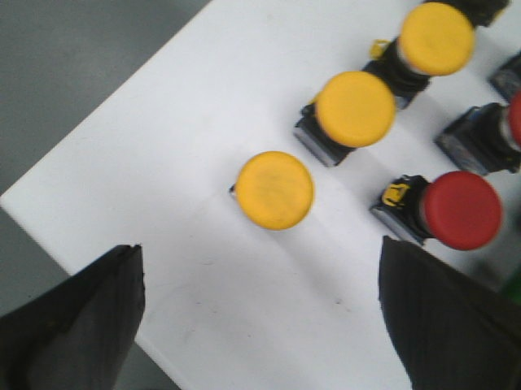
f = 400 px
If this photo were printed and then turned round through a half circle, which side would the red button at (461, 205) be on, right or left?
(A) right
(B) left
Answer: (B) left
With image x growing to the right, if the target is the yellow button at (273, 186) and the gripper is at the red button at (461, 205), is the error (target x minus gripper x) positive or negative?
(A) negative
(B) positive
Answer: (A) negative
